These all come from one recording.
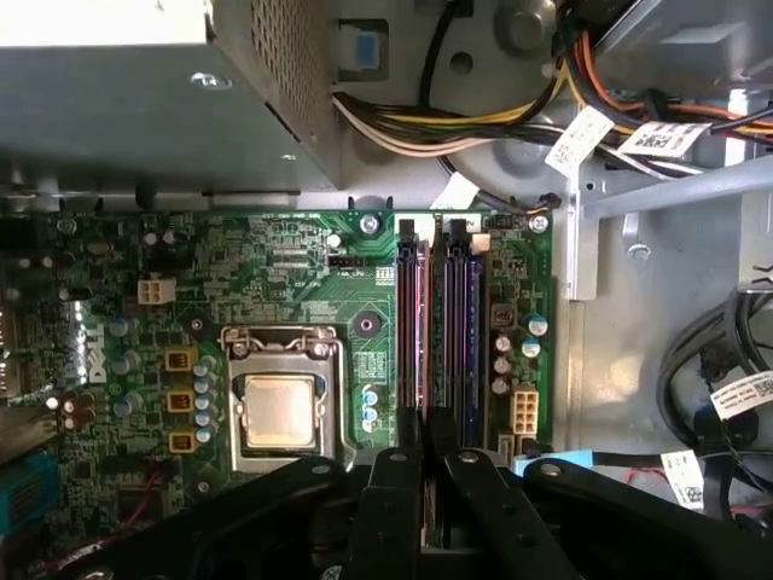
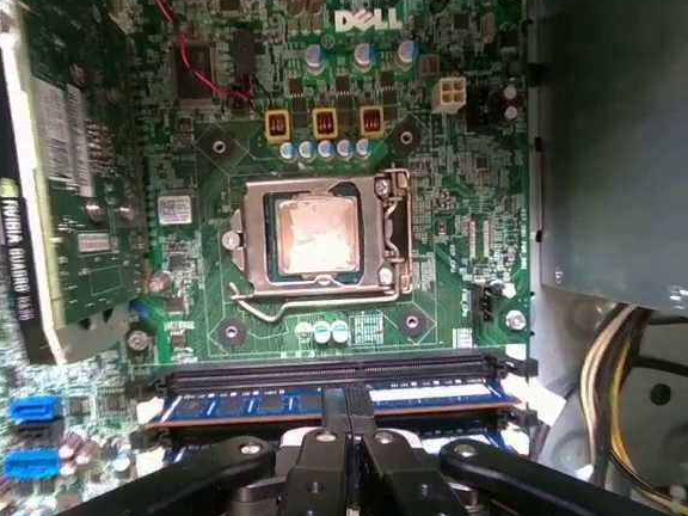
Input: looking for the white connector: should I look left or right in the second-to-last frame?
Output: left
